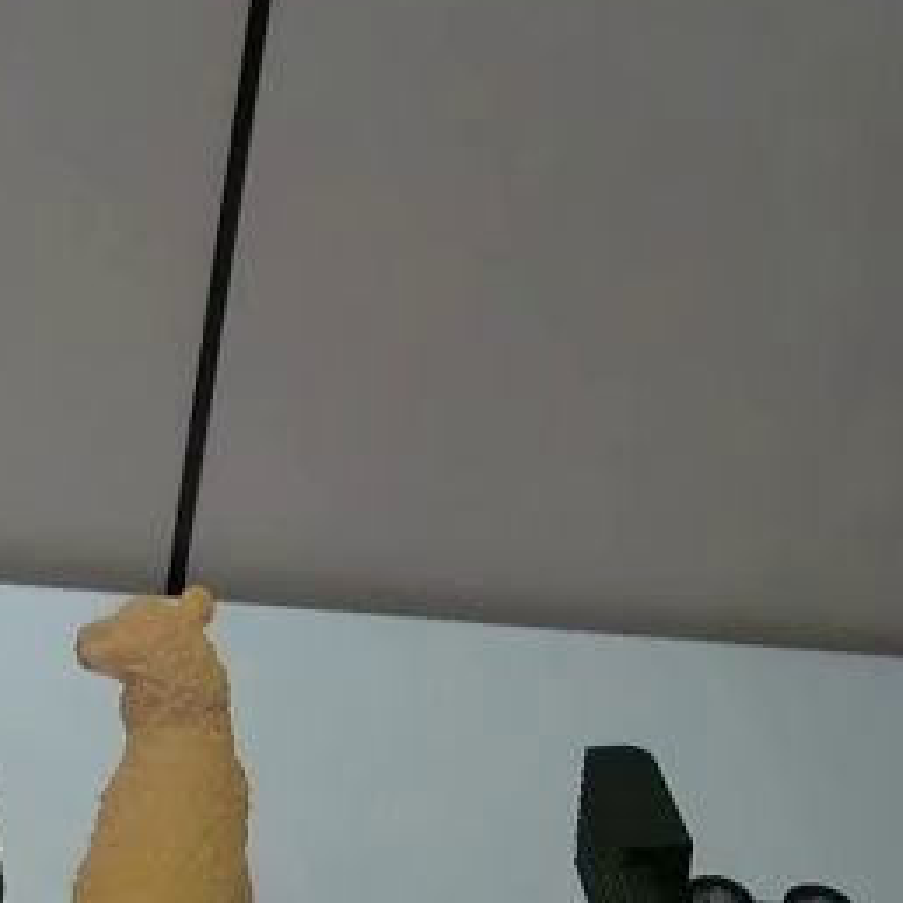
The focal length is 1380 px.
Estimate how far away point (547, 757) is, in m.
0.312
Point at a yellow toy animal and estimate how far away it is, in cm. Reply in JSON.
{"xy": [159, 880], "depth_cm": 20.2}
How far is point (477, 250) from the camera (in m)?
0.287
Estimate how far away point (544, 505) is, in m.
0.332
